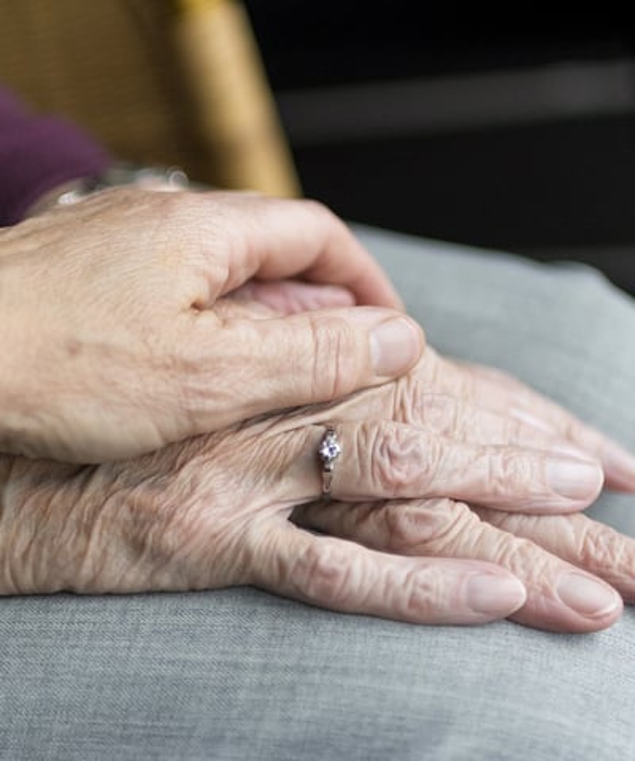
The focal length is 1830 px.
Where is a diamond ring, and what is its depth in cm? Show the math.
Pixel: (329, 458)
Edges: (326, 498), (330, 425)
Size in pixels = sqrt((330 - 326)^2 + (498 - 425)^2) = 73 px
Physical size: about 1.9 cm
Depth = focal length * physical size / size in pixels = 1830 * 1.9 / 73 = 47.6 cm
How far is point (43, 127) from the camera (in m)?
0.64
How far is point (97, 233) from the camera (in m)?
0.48
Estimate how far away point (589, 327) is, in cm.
57.5
